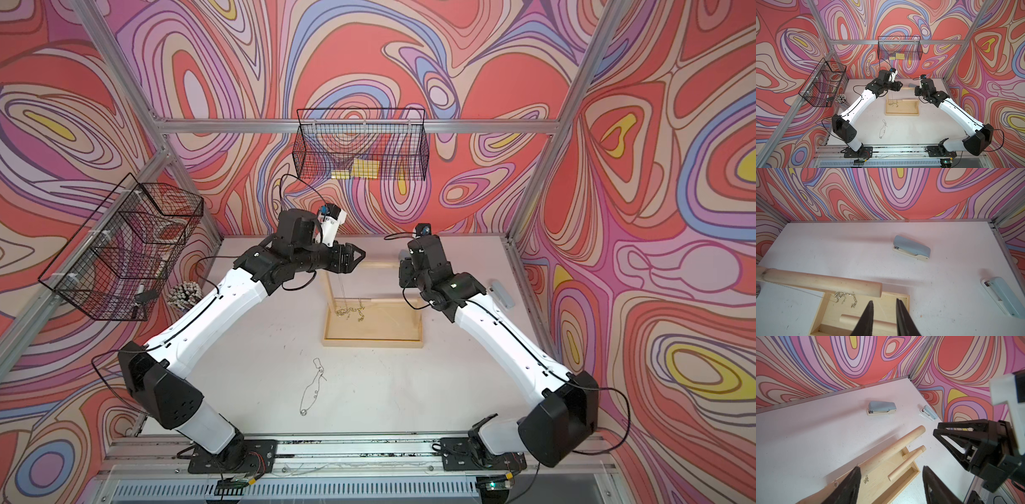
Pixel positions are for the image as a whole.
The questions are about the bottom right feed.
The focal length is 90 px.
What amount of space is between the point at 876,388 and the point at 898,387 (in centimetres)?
15.2

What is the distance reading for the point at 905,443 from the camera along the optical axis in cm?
18.7

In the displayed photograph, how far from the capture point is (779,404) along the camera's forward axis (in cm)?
36.8

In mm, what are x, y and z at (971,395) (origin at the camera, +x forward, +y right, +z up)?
(512, 440, 120)

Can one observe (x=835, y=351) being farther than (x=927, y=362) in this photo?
No

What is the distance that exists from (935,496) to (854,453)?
13.88 inches

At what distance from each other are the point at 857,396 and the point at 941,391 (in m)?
0.54

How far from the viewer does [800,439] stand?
0.33 metres

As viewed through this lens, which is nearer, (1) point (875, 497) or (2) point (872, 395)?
(1) point (875, 497)

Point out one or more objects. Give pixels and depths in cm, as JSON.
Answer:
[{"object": "tray", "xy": [879, 485], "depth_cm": 34.6}]

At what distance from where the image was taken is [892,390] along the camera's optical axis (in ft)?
1.97

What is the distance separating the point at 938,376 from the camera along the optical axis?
0.61 meters

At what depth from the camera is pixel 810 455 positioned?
31.8cm

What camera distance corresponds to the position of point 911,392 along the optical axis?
0.65m

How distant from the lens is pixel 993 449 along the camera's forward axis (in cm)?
13.1

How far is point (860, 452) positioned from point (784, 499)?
0.22m

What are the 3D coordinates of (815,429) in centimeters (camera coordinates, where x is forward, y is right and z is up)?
(35.8, -28.8, -3.8)

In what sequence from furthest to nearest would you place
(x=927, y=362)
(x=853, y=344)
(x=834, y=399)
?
(x=927, y=362)
(x=834, y=399)
(x=853, y=344)
